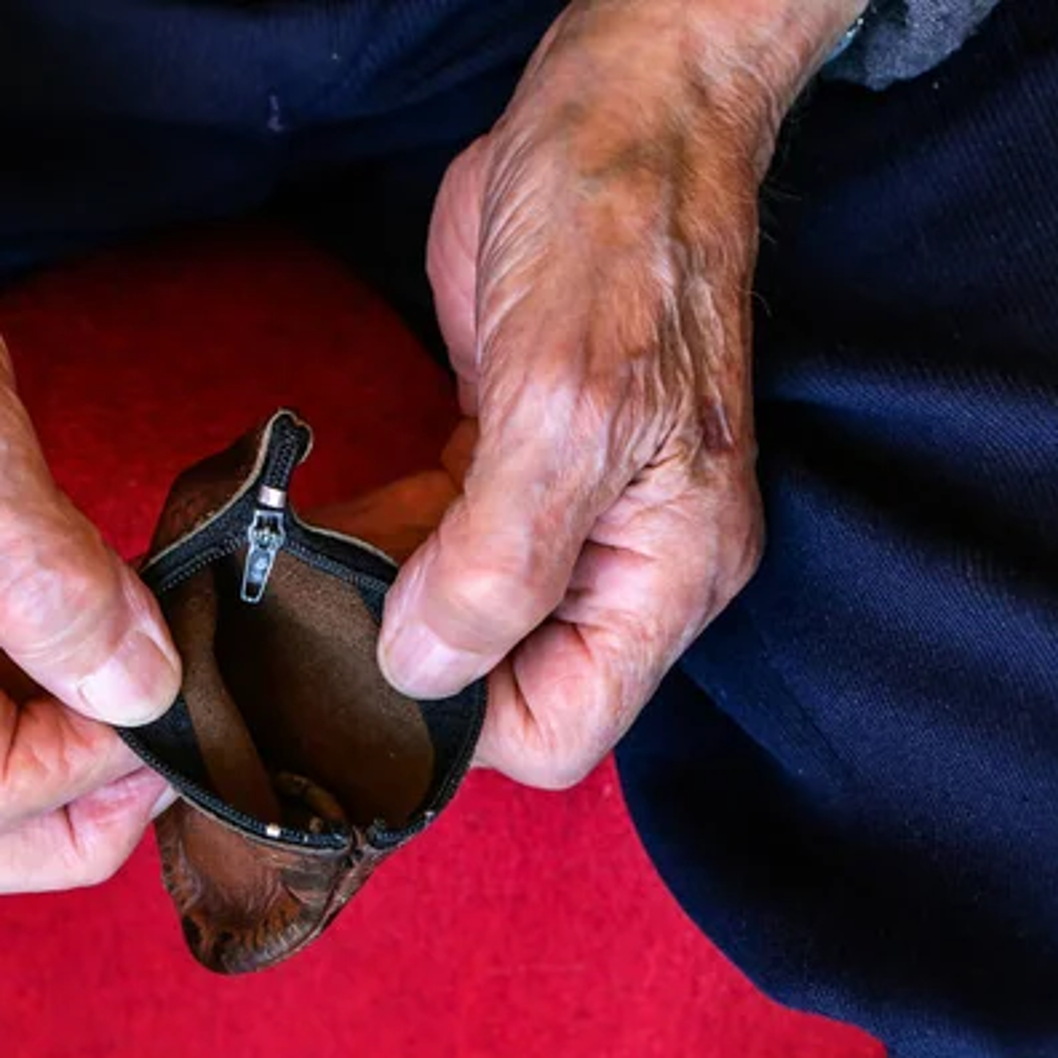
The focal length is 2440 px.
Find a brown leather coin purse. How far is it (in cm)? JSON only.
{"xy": [284, 712], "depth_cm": 42.6}
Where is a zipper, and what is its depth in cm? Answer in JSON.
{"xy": [263, 549], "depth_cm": 40.0}
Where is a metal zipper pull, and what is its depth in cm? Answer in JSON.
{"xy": [263, 543], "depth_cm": 39.8}
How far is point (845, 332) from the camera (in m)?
0.435
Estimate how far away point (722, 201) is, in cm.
41.2
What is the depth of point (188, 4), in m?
0.446
